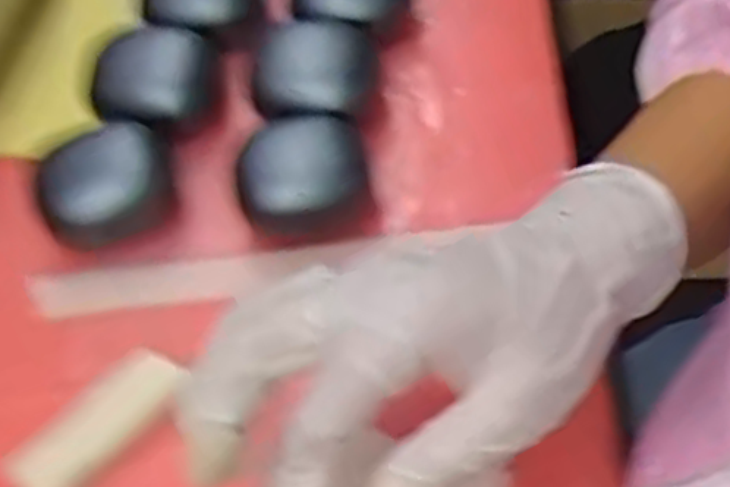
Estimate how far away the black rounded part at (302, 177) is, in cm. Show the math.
Edge pixels: (235, 177), (369, 177)
Real span ≈ 5.5 cm
Span in pixels = 369 - 235 = 134 px
Focal length ≈ 960 px
Depth = focal length * real span / span in pixels = 960 * 5.5 / 134 = 39.4 cm
